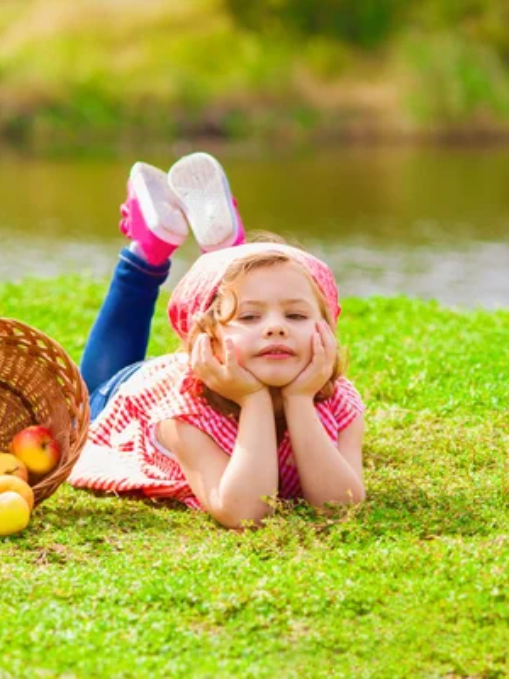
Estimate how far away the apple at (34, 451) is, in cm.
603.9
